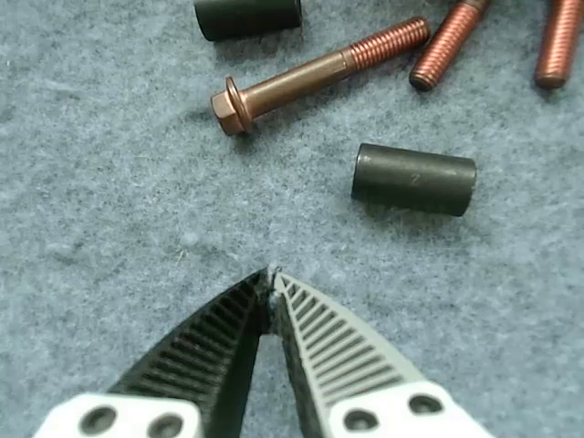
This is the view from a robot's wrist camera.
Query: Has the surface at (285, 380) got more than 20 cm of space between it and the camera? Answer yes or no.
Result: No
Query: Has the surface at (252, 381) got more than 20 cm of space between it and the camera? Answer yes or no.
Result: No
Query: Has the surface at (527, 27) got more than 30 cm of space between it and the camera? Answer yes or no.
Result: No
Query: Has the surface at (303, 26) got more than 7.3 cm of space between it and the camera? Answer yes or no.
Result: Yes
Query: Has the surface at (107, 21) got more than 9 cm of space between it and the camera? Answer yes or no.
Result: Yes
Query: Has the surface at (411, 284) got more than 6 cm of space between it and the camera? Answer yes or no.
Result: Yes
